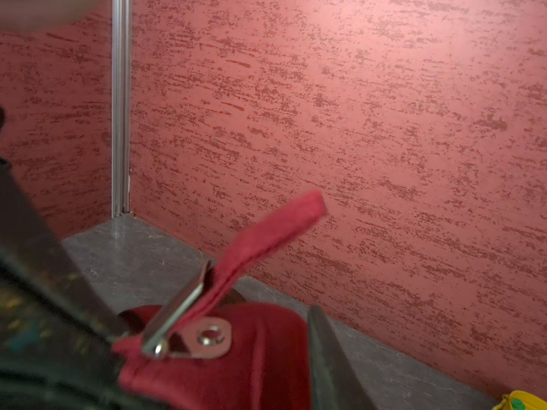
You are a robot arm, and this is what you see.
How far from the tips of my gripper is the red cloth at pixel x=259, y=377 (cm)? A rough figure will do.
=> roughly 3 cm
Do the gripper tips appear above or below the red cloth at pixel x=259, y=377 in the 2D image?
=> above
